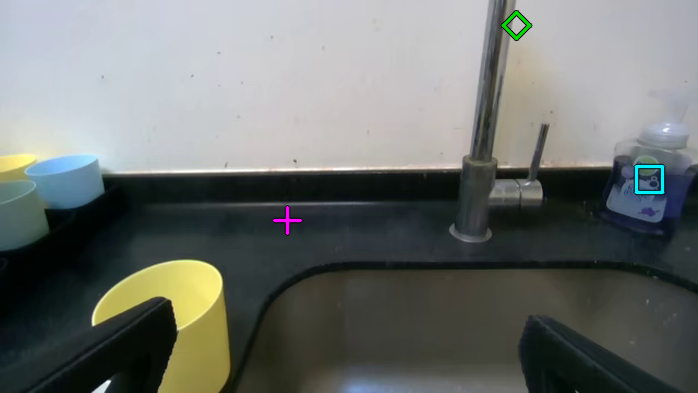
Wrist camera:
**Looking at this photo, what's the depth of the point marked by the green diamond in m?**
About 0.424 m.

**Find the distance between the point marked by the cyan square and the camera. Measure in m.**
About 0.404 m.

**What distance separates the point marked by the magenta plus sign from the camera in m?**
About 0.474 m.

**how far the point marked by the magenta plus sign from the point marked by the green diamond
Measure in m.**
About 0.370 m.

